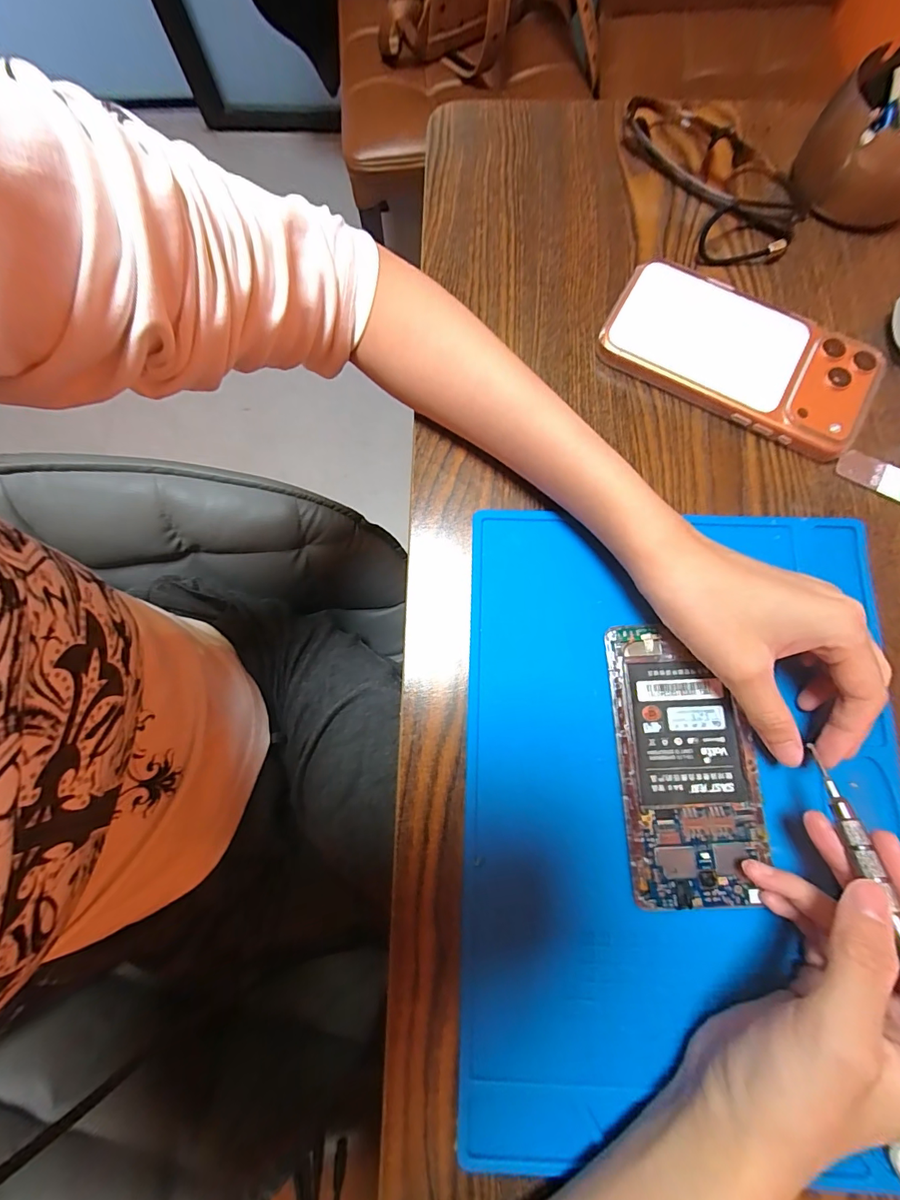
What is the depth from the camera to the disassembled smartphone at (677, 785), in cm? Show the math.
Edge pixels: (658, 628), (691, 910)
Physical span parallel to the image plane ≈ 15.0 cm
Span in the image = √((691 − 658)² + (910 − 628)²) = 284 px
Focal length ≈ 440 px
Depth = focal length × physical span ÷ span in the image = 440 × 15.0 ÷ 284 = 23.2 cm
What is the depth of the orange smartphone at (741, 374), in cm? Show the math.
Edge pixels: (615, 304), (866, 412)
Physical span parallel to the image plane ≈ 17.3 cm
Span in the image = √((866 − 615)² + (412 − 304)²) = 273 px
Depth = focal length × physical span ÷ span in the image = 440 × 17.3 ÷ 273 = 27.9 cm
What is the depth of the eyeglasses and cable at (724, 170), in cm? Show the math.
Edge pixels: (645, 96), (752, 265)
Physical span parallel to the image plane ≈ 13.7 cm
Span in the image = √((752 − 645)² + (265 − 96)²) = 200 px
Depth = focal length × physical span ÷ span in the image = 440 × 13.7 ÷ 200 = 30.1 cm
